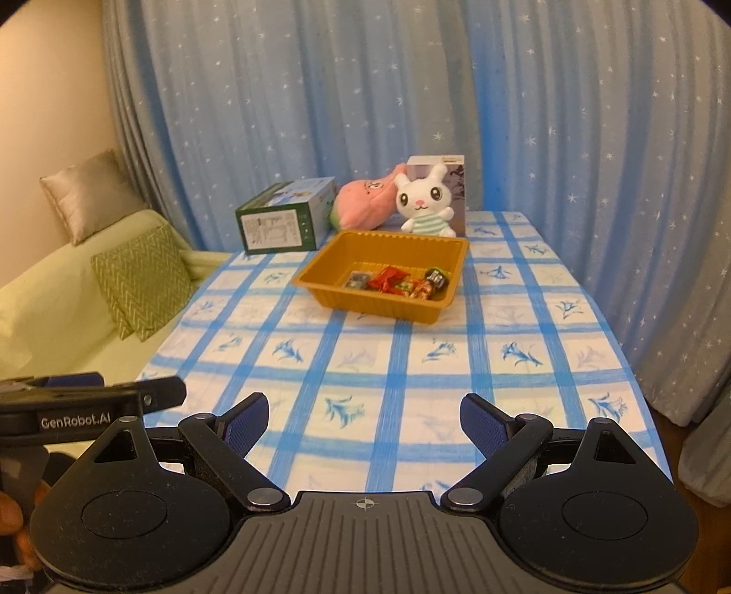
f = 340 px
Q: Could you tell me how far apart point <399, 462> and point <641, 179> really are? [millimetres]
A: 977 mm.
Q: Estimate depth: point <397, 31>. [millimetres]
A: 719 mm.
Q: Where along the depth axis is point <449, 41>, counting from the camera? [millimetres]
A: 658 mm.
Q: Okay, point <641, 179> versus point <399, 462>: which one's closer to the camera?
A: Point <399, 462>.
